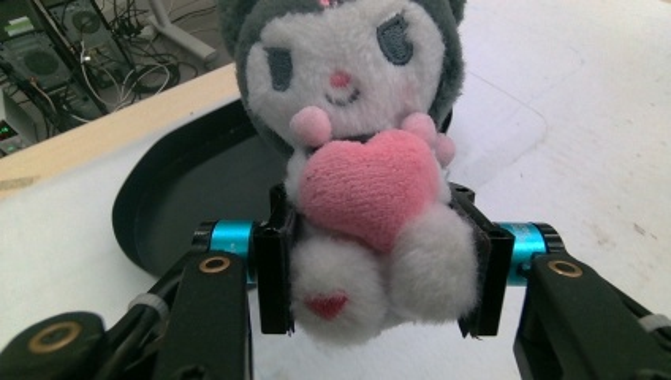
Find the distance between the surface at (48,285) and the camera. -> 24.6 cm.
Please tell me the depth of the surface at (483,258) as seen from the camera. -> 7.6 cm.
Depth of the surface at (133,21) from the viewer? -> 171.3 cm.
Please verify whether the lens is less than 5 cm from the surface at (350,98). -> No.
